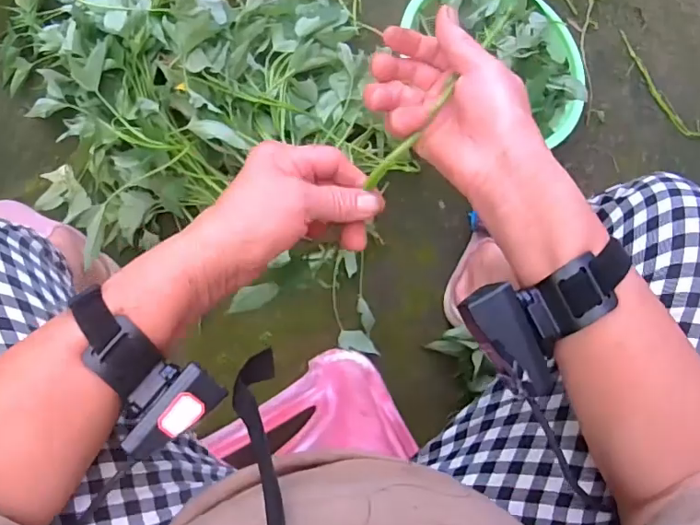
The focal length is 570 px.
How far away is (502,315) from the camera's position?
0.319 meters

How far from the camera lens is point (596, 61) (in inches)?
35.41

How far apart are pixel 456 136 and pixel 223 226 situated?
154 millimetres

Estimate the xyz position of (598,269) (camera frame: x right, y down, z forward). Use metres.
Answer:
(0.143, -0.001, 0.304)

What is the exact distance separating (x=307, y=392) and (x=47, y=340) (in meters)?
0.430

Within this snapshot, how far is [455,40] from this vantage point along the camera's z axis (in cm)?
35.3

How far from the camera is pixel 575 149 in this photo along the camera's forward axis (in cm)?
87.6

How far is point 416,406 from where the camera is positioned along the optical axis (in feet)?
2.923

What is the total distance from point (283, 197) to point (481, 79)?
0.474 ft

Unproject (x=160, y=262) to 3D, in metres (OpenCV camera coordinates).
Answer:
(-0.108, -0.001, 0.314)

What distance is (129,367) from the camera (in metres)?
0.296

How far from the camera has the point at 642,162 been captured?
2.914 ft

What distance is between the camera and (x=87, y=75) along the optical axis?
2.121 feet

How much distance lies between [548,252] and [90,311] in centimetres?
26.5

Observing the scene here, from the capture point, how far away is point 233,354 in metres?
0.805

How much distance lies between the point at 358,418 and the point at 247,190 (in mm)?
317

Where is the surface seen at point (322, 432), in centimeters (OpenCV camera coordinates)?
(-2.5, 17.1, 55.9)

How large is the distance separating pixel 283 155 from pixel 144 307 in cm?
12.9
